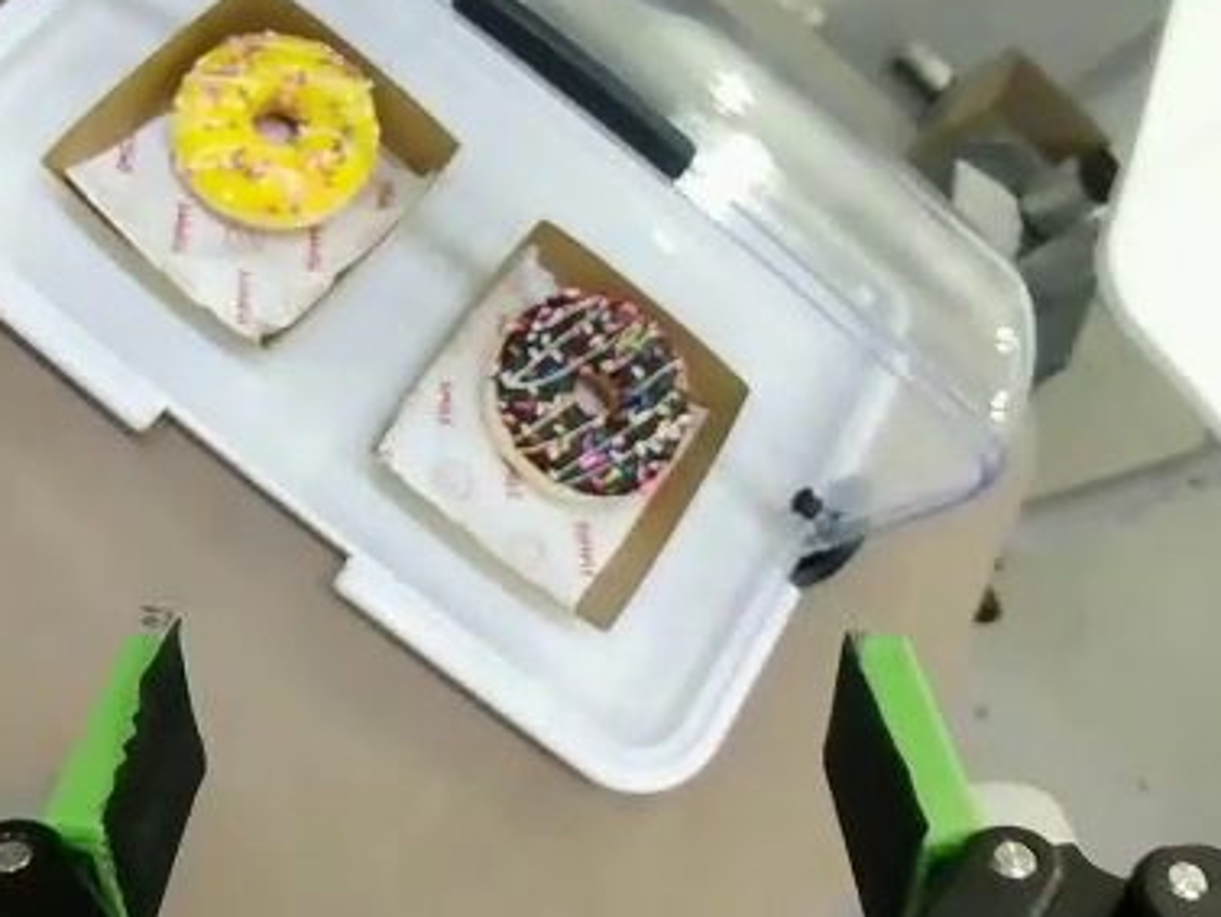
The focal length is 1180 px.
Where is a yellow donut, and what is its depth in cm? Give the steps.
Pixel: (260, 82)
Opposite edges: (173, 131), (377, 131)
Size in pixels = 377 - 173 = 204 px
Real size ≈ 9.1 cm
Distance from the camera = focal length * real size / size in pixels = 1180 * 9.1 / 204 = 52.6 cm
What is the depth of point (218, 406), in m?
0.495
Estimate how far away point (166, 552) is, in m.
0.477
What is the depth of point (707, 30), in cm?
43.4
